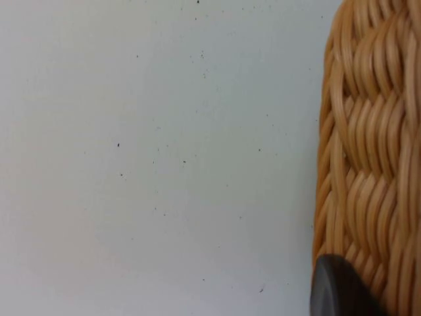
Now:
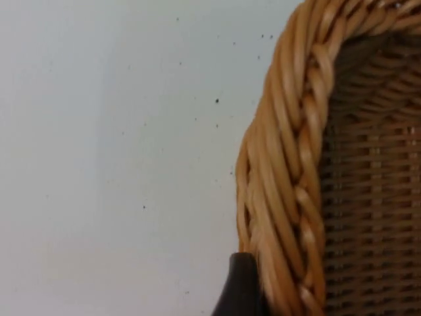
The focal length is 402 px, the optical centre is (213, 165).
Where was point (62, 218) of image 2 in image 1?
[77, 48]
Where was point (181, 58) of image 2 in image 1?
out of view
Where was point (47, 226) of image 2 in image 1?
[66, 49]
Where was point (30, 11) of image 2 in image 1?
out of view
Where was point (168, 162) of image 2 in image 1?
[156, 34]
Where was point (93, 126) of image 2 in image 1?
out of view
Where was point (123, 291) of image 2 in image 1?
[111, 113]
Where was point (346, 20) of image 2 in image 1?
out of view
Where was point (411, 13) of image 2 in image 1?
out of view
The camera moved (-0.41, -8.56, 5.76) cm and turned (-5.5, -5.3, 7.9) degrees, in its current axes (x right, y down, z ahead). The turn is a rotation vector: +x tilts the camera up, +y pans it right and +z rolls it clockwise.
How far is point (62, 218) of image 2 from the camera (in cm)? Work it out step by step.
In image 1: (77, 48)
Lens distortion: small
Without the rotation = (77, 48) rotated by (5.5, 5.3, -7.9) degrees = (96, 27)
Shift in y = 27 - 218 = -191 px
Pixels from centre = 27 - 165 = -138 px
Depth = (focal length * move down - pixels from centre * move ahead) / shift = (402 * (-8.56) - (-138) * 5.76) / (-191) = (-3441.12 - (-794.88)) / (-191) = -2646.24 / (-191) = 13.9 cm
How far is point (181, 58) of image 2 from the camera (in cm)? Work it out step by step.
In image 1: out of view, so can't triangulate
Depth ~ 15.6 cm
